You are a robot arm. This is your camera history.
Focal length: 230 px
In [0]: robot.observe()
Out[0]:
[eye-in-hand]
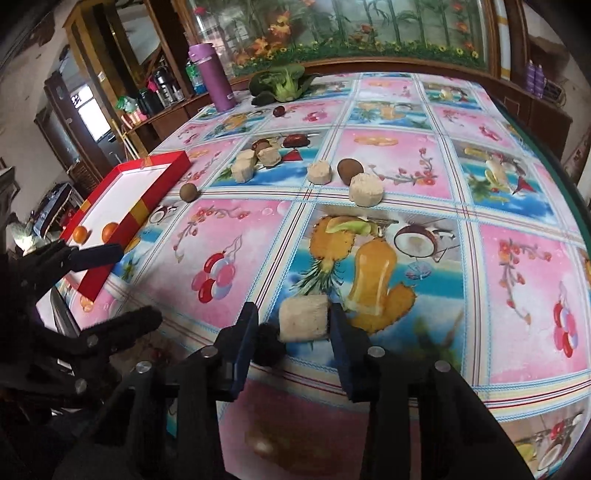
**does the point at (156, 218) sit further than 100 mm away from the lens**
yes

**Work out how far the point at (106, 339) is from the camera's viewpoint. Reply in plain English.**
Approximately 84 mm.

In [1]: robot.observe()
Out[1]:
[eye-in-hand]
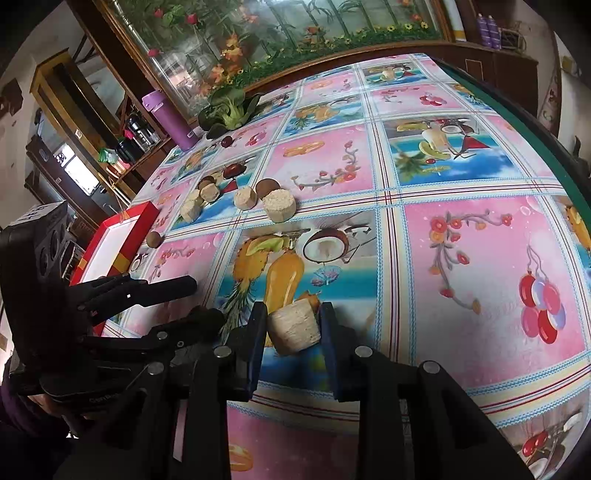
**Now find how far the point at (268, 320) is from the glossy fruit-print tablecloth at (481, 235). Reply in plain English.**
Estimated: 142 mm.

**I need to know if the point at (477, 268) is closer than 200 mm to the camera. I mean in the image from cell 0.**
yes

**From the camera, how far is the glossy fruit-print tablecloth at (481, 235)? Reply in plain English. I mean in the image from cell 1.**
The glossy fruit-print tablecloth at (481, 235) sits about 110 mm away.

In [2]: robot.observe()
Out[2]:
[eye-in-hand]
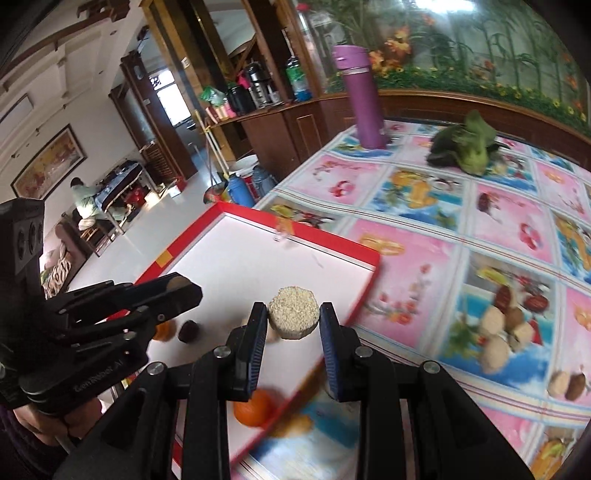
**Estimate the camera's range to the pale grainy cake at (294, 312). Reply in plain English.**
The camera is 117 mm from the pale grainy cake at (294, 312).

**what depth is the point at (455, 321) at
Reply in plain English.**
It's roughly 153 mm from the lens.

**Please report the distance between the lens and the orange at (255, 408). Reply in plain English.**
I'd estimate 129 mm.

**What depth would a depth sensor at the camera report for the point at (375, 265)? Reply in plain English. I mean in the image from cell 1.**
Somewhere near 135 mm.

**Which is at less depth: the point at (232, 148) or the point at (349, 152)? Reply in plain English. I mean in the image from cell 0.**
The point at (349, 152), I think.

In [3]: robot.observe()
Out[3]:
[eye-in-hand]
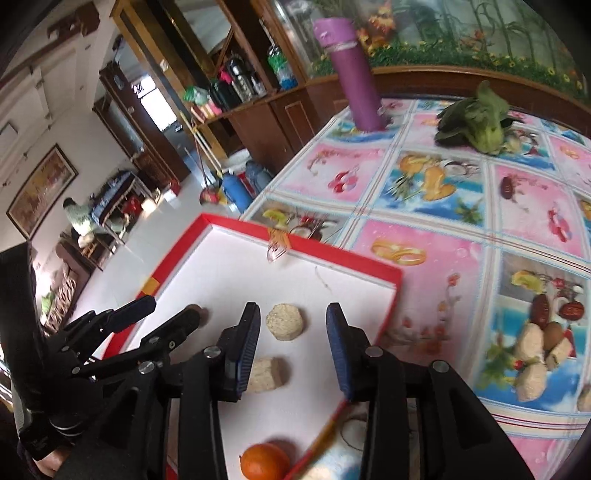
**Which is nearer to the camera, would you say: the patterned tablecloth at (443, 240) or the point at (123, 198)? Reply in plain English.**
The patterned tablecloth at (443, 240) is closest.

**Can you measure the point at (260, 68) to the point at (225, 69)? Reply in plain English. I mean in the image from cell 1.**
They're about 210 mm apart.

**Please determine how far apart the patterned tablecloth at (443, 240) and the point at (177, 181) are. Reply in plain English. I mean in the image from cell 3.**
3663 mm

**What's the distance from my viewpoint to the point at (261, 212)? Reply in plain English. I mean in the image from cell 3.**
Estimated at 298 mm.

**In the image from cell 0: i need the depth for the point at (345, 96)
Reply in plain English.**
Close to 367 mm.

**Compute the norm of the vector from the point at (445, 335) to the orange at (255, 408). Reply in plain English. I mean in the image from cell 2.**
Just about 159 mm.

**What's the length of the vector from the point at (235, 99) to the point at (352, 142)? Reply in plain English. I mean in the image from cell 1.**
Roughly 343 mm in a straight line.

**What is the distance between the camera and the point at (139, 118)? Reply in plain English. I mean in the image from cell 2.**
About 2958 mm.

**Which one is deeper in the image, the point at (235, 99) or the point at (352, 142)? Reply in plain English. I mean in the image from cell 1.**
It's the point at (235, 99).

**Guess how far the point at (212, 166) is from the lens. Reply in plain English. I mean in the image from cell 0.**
Roughly 298 mm from the viewpoint.

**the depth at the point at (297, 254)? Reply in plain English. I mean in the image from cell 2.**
About 259 mm.

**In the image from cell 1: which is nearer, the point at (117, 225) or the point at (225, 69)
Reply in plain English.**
The point at (117, 225) is the nearer one.

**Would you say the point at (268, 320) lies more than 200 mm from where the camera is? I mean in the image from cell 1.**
no

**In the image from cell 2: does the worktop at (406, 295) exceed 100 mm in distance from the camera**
yes

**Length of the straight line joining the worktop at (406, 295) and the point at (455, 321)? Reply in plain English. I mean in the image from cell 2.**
Around 53 mm, point to point.

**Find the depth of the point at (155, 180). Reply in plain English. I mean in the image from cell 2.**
It's about 3582 mm away.

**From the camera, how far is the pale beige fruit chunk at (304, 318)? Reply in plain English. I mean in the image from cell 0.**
115 mm, roughly.

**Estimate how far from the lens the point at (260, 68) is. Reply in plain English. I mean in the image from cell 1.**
The camera is 1028 mm from the point at (260, 68).

